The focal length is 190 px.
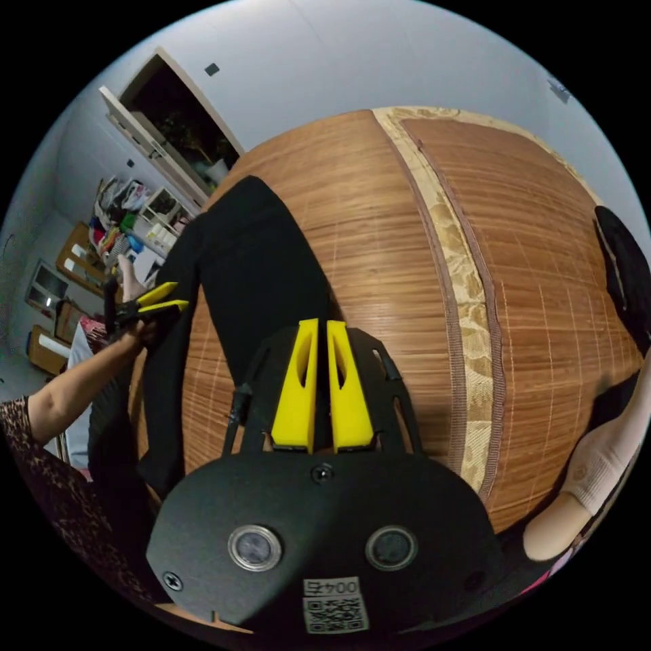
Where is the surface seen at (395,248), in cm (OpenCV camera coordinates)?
(10.0, -12.0, 25.3)

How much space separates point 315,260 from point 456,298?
20.9 cm

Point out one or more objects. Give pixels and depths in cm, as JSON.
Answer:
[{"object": "pants", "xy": [251, 272], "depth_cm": 32.6}, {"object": "bamboo mat", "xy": [380, 237], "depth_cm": 26.9}, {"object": "patterned fabric strip", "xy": [468, 305], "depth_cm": 19.2}]

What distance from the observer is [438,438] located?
0.162m

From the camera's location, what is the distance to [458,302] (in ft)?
0.650

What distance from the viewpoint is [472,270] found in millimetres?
201

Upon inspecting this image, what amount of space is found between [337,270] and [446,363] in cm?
19.4

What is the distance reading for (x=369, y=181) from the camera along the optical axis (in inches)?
12.95

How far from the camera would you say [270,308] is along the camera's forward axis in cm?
28.0

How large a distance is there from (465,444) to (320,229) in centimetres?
38.7

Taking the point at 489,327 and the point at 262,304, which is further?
the point at 262,304

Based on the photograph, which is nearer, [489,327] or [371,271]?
[489,327]

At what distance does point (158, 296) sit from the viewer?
398 mm

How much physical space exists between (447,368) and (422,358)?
31 millimetres

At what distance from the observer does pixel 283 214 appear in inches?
14.20

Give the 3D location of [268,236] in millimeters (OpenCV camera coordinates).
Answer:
(-119, -191, 348)

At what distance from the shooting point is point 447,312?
20.0 cm
